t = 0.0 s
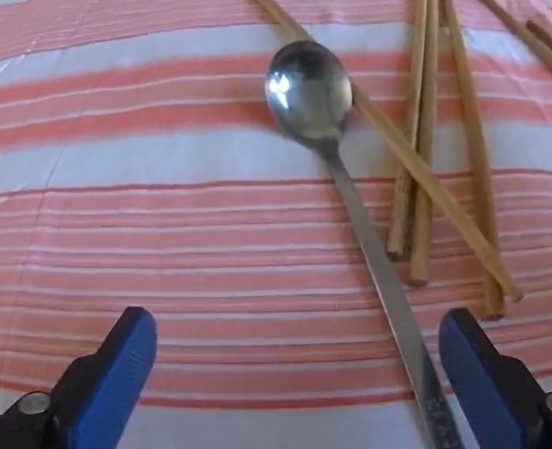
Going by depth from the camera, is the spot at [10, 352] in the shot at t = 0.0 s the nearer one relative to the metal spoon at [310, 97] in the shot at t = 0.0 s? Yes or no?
yes
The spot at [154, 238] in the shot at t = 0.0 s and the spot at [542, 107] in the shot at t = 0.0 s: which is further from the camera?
the spot at [542, 107] in the shot at t = 0.0 s
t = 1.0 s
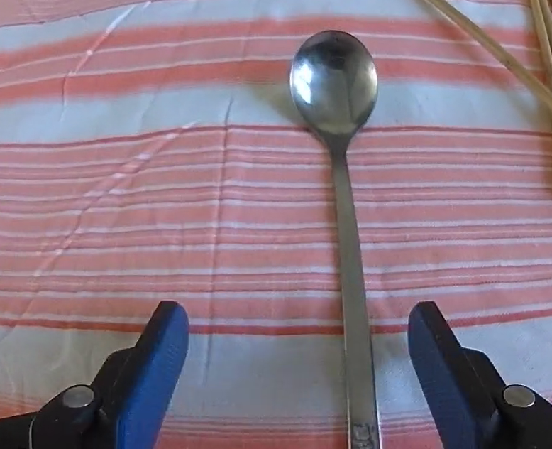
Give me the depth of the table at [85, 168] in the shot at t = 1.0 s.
~0.165 meters
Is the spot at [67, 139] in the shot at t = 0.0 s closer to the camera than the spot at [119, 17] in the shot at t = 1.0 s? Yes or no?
yes
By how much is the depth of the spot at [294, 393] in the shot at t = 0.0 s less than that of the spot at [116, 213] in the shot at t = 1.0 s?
0.031 meters
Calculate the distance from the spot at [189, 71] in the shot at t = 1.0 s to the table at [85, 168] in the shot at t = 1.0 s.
~0.066 meters
